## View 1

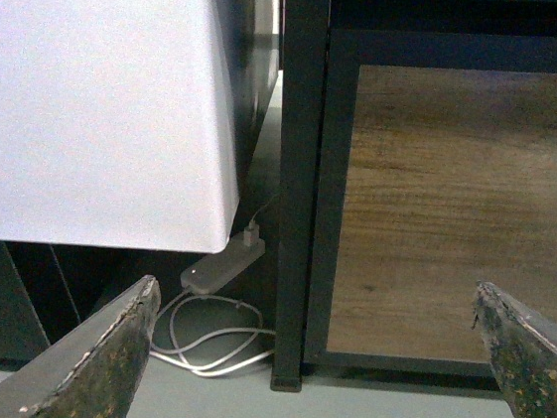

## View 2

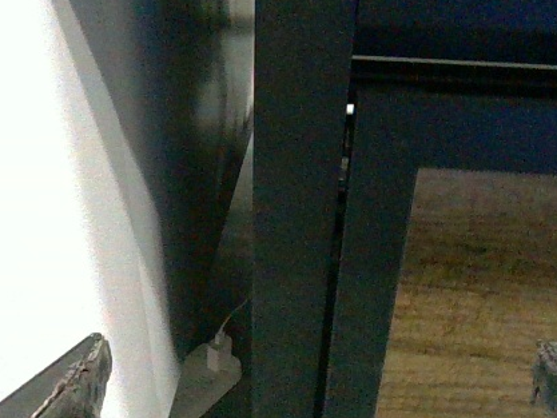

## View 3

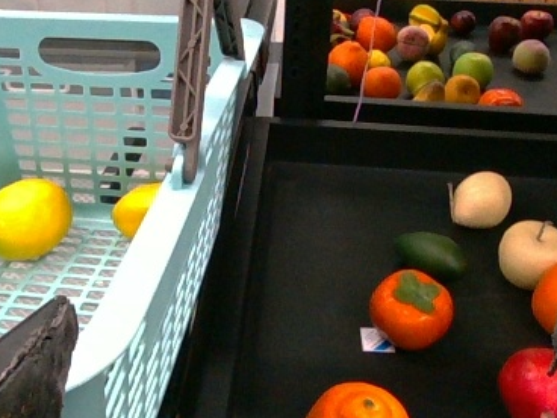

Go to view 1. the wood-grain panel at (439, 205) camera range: 421 mm
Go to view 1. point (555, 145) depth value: 375 mm
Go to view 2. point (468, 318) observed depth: 278 mm
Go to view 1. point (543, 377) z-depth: 75 mm
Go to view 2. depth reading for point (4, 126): 204 mm
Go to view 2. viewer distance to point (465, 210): 244 mm
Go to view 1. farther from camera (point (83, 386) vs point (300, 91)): point (300, 91)
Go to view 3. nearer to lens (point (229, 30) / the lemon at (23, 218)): point (229, 30)
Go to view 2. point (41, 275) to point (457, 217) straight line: 192 mm
